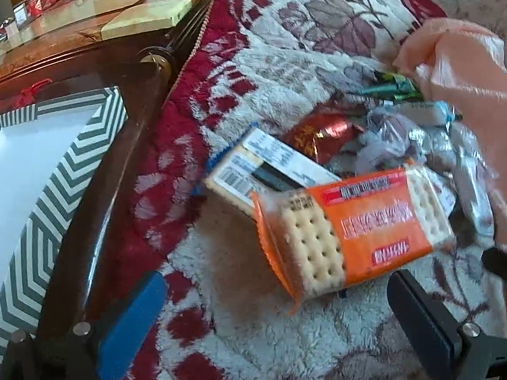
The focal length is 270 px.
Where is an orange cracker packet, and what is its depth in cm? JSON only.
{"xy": [328, 237], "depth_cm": 13.1}
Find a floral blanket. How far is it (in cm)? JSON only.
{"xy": [230, 376], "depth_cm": 12.4}
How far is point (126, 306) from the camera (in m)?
0.08
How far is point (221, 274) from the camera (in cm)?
16.0
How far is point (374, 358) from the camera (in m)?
0.13
